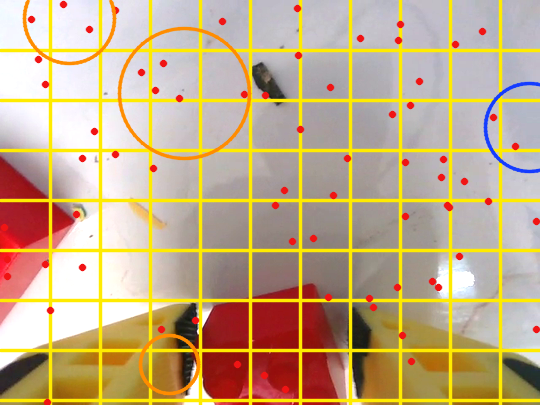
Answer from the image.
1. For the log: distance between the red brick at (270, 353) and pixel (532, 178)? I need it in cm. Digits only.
7.2
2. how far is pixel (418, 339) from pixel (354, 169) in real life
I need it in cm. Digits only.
4.0
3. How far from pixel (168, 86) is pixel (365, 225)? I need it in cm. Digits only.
6.0
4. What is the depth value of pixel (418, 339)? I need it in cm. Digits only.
7.1
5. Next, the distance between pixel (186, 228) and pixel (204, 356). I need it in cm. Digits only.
3.3
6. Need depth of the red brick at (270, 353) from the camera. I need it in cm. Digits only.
7.5
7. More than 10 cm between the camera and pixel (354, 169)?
no
